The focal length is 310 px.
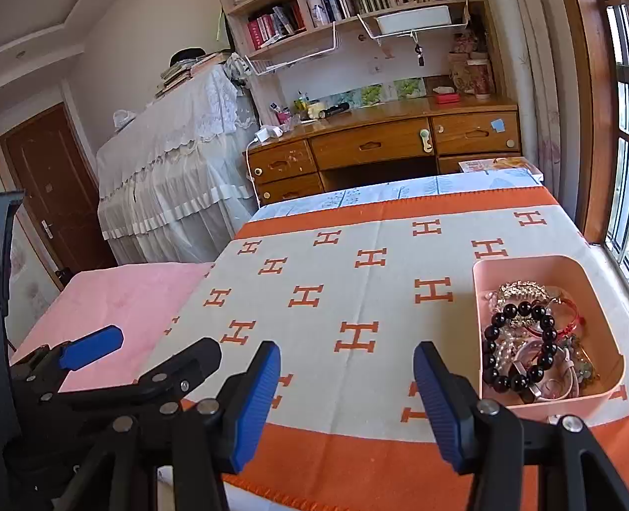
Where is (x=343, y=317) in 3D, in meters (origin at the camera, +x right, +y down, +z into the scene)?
(0.035, 0.075, 0.364)

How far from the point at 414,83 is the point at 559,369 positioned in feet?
5.121

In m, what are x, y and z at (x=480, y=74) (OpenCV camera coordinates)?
(0.651, -0.757, 0.943)

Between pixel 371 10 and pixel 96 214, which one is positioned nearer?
pixel 371 10

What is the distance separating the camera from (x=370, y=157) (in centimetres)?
115.1

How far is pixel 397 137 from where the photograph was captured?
1.062 meters

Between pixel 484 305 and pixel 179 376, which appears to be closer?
pixel 179 376

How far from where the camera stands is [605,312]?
0.691ft

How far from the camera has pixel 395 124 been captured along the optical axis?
1.035m

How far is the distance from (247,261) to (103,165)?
2.188 m

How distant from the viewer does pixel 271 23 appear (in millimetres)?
1252

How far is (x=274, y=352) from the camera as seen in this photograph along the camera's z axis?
11.6 centimetres

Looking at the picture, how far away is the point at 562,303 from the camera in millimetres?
230

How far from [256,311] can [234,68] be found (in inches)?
53.52

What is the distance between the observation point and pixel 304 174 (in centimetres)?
129.6

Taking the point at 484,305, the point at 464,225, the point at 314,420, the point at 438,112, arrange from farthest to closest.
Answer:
the point at 438,112
the point at 464,225
the point at 484,305
the point at 314,420

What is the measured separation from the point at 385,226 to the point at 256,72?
124.1cm
